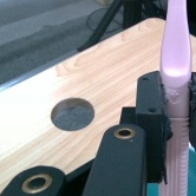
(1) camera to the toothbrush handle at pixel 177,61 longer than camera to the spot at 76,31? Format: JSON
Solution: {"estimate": false}
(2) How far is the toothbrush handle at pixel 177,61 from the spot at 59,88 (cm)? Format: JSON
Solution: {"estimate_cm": 26.8}
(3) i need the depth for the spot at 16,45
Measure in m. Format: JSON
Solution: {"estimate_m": 1.539}
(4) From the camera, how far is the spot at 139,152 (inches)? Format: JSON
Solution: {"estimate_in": 2.6}
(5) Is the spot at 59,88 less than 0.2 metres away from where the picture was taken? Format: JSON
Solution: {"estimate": false}
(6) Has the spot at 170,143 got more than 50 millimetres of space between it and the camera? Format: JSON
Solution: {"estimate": true}
